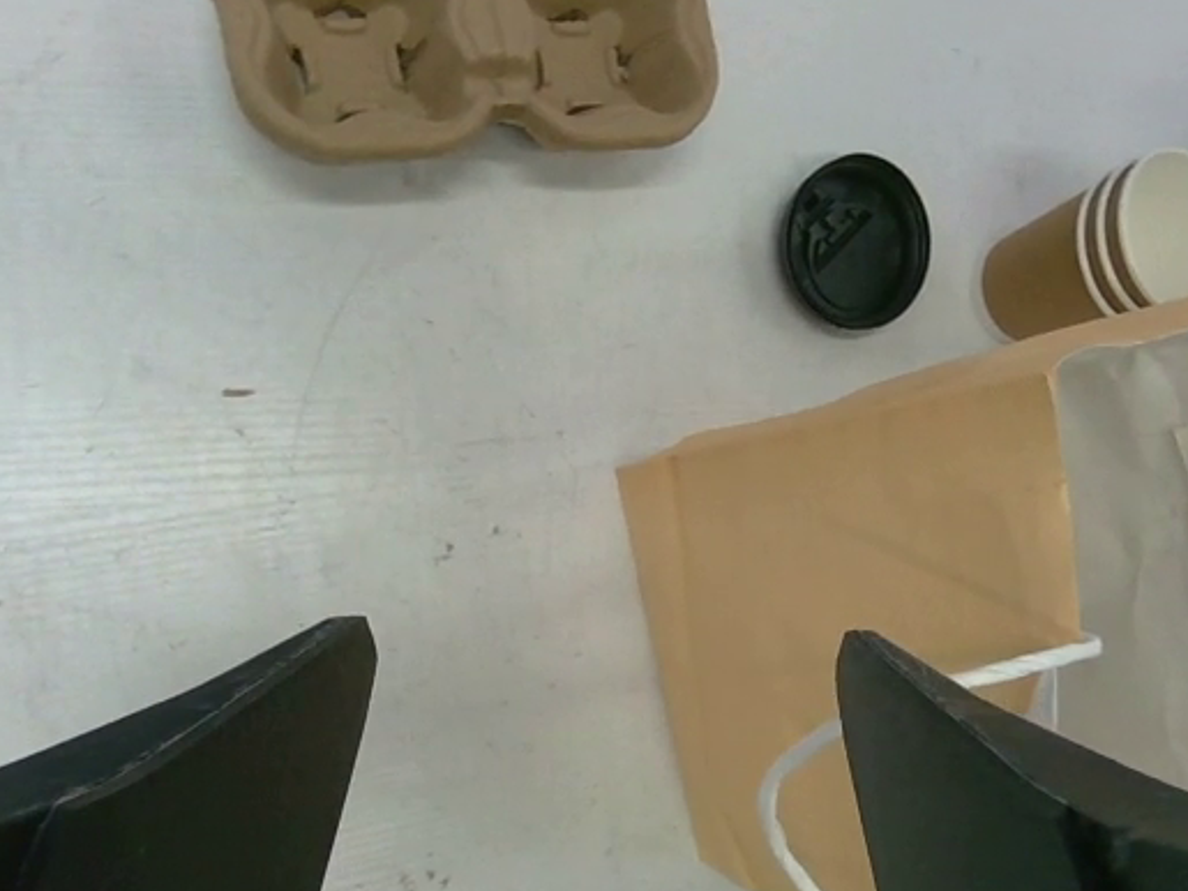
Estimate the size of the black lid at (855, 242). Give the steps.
True span: about 9.1 cm
Edges: (855, 155), (855, 328)
Span in the image = 328 - 155 = 173 px
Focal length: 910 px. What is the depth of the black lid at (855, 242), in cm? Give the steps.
Depth = focal length * true span / span in the image = 910 * 9.1 / 173 = 47.9 cm
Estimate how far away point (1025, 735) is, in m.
0.10
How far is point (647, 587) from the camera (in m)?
0.45
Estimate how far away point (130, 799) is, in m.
0.08
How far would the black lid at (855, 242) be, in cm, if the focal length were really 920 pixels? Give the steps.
Depth = focal length * true span / span in the image = 920 * 9.1 / 173 = 48.4 cm
